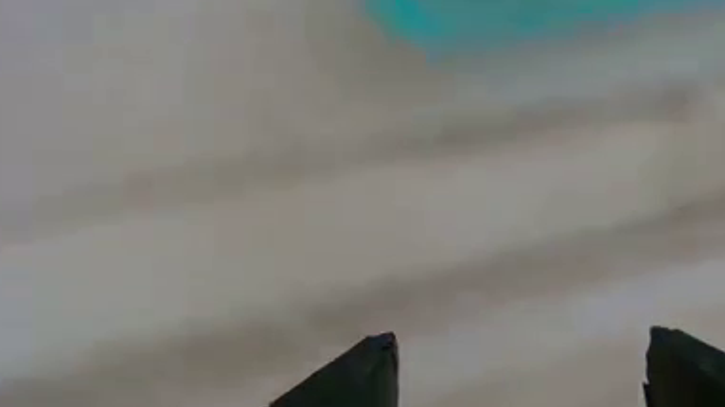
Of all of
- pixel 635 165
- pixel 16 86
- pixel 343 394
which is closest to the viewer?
pixel 343 394

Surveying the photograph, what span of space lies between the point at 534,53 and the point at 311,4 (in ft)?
0.254

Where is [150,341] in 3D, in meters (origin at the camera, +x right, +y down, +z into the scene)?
(-0.069, 0.046, 0.214)

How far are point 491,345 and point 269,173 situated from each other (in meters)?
0.103

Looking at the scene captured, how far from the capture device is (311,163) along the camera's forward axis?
0.210m

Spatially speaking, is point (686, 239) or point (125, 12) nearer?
point (125, 12)

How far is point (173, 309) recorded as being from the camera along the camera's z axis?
0.213 meters

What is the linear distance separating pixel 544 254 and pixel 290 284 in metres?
0.093

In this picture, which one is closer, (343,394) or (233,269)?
(343,394)

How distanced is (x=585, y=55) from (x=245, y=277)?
0.143 m

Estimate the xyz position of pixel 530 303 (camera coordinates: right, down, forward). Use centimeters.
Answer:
(6.4, 3.8, 22.6)

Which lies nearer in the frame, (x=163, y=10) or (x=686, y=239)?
(x=163, y=10)

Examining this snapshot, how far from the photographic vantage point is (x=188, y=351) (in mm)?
216

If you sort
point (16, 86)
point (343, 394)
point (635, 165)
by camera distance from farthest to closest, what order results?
point (635, 165) → point (16, 86) → point (343, 394)

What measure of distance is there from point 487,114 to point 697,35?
0.090m

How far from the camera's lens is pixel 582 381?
23.5 centimetres

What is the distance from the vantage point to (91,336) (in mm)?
211

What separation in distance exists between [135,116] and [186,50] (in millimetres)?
26

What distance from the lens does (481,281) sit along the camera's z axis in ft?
0.730

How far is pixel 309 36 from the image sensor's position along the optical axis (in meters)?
0.204

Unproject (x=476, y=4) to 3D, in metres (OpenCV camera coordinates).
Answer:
(0.039, -0.068, 0.210)

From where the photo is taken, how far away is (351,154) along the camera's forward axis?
21.0cm

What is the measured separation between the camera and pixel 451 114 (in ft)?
0.696
